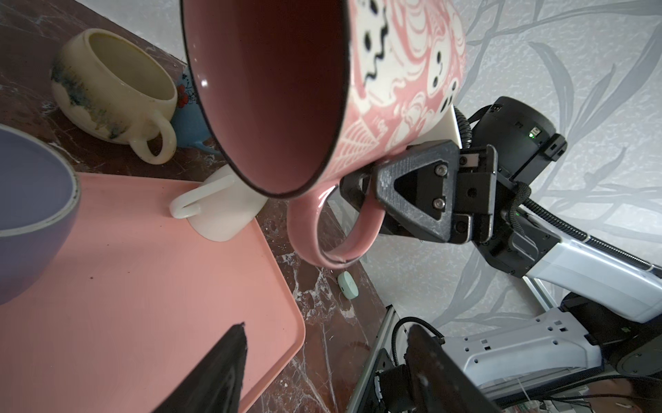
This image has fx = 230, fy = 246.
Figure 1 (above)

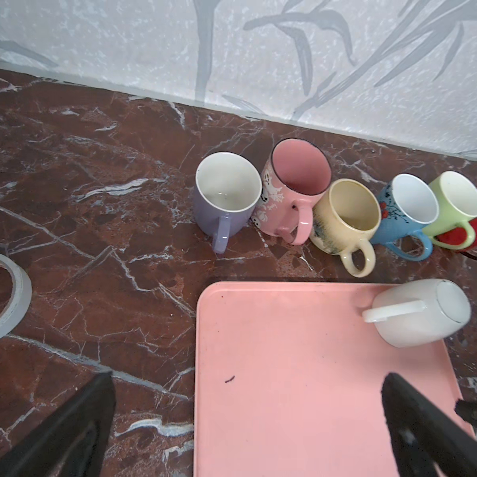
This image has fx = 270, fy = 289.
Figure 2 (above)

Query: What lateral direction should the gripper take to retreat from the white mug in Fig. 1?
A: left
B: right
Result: B
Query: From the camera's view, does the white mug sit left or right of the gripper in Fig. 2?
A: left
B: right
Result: B
